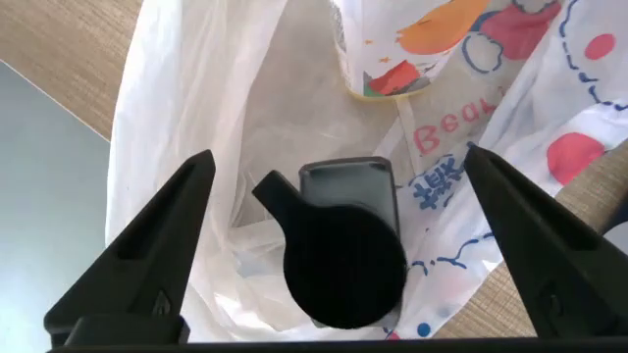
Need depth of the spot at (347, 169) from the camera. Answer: 11.7 centimeters
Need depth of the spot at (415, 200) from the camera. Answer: 18.3 centimeters
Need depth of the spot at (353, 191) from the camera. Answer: 11.6 centimeters
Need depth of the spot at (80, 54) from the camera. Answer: 24.1 centimeters
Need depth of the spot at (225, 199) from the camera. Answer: 21.5 centimeters
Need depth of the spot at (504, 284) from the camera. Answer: 18.6 centimeters
